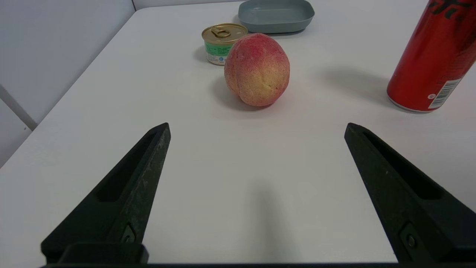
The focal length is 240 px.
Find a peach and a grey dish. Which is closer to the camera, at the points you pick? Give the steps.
Peach: pixel (257, 64), depth ~ 23.0 cm
Grey dish: pixel (266, 16), depth ~ 45.9 cm
Depths: 23.0 < 45.9
Closer: peach
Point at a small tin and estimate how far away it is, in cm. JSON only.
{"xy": [220, 35], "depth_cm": 34.1}
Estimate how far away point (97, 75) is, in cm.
35.7
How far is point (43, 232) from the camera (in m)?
0.187
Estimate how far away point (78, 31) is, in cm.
36.8
